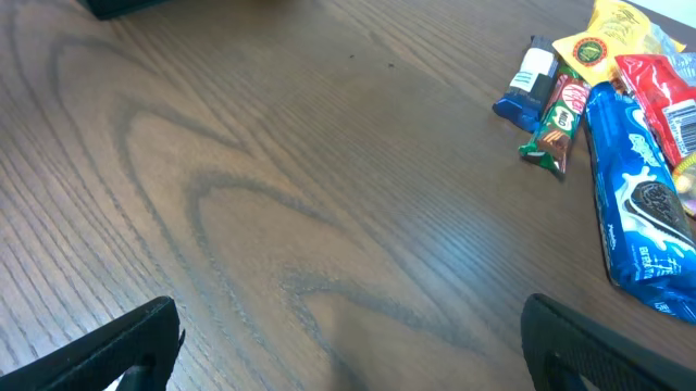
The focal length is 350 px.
Please give the horizontal and the vertical move that line up the jaws with the yellow snack packet at <622, 33>. Give it in mm. -> 264 millimetres to the right, 73 millimetres up
Relative to my fingertips, how far to the side is the blue cookie packet at <644, 224>? Give it in mm. -> 177 millimetres to the right
Ignoring left-right and up-down, how far ahead of the fingers along the gripper's pointing direction is the blue cookie packet at <644, 224>? Give it in mm. -> 110 millimetres
How much does the wrist need to advance for the fingertips to be even with the yellow snack packet at <622, 33>? Give it in mm. -> 298 millimetres
